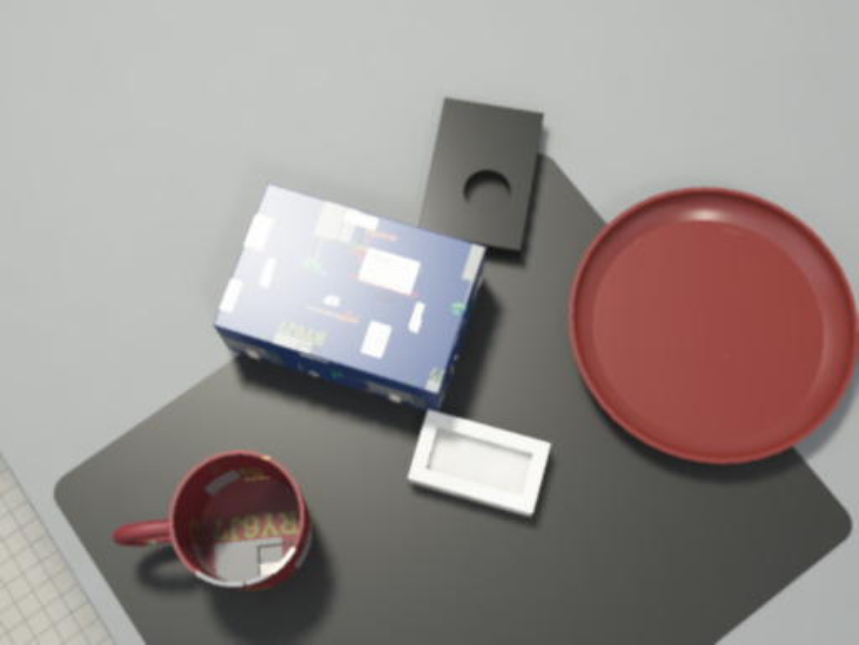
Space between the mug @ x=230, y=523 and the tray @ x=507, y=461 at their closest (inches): 2.6
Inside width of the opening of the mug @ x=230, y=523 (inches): 2.9
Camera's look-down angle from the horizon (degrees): 73
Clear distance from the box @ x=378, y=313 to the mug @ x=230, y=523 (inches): 2.7
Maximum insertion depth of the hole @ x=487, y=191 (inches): 0.5
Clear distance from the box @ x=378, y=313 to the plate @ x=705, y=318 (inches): 2.3
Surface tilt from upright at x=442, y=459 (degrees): 90
